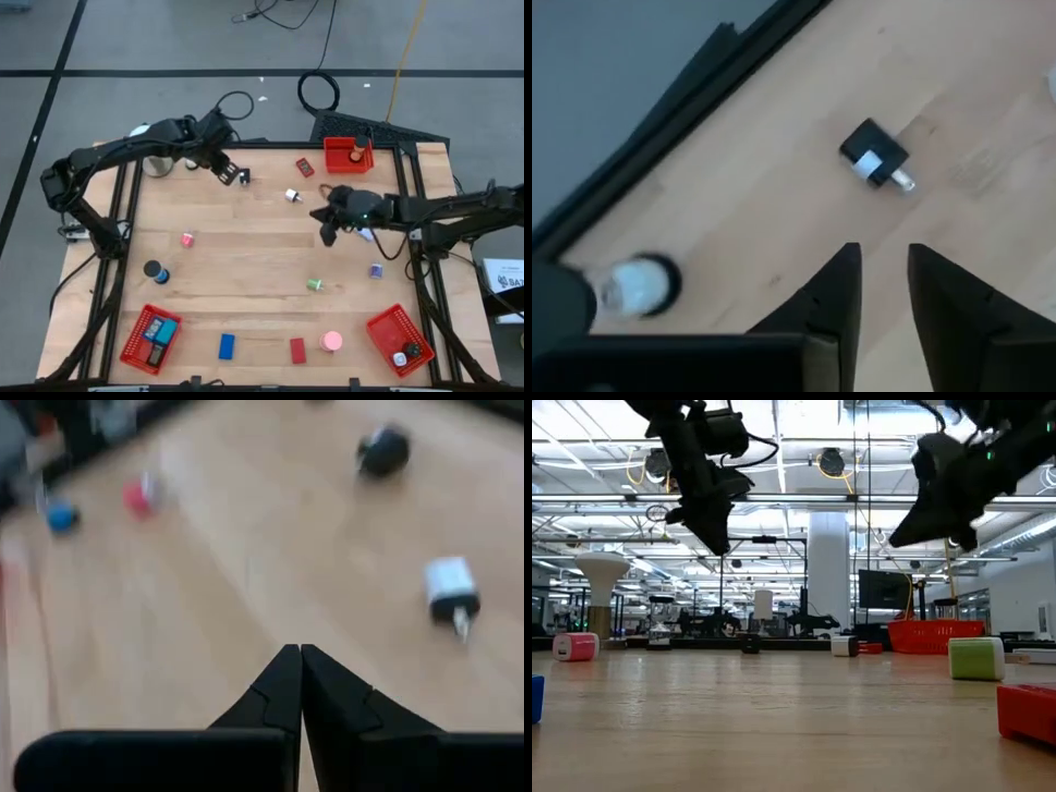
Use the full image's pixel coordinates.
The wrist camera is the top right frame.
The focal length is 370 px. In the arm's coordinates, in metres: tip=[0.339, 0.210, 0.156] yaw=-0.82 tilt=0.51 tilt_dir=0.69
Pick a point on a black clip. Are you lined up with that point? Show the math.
Black clip: at (874, 154)
Going straight down, the gripper lands at: (857, 255)
Offset right in the image: about 0.009 m
Offset up in the image: about 0.064 m
Image right, in the arm's axes = (cos(yaw), sin(yaw)) = (cos(-0.82), sin(-0.82)) = (0.682, -0.731)
Image up, in the arm's axes = (-sin(yaw), cos(yaw)) = (0.731, 0.682)
Move = offset right * image right + offset up * image up = 0.009 * (0.682, -0.731) + 0.064 * (0.731, 0.682) = (0.053, 0.037) m
Goal = tip + move = (0.339, 0.210) + (0.053, 0.037) = (0.392, 0.247) m
Length of the move = sqrt(0.053^2 + 0.037^2) = 0.065 m
Lined up (within 0.02 m)? 0.065 >= 0.02, so no
